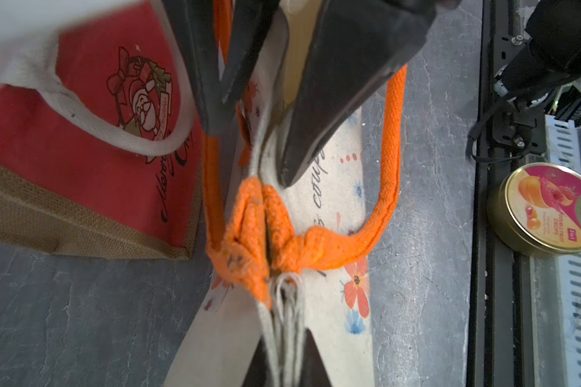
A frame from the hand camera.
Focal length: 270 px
Question: Trimming a strip off just one side edge, which side, left or right, would you crop to cut out the white handle at (29, 71) but keep the orange strap at (317, 253)?
Answer: Left

Question: If this photo were mirrored left-to-right, would the orange strap at (317, 253) appear on the right or left of the white handle at (29, 71)?
Answer: Left

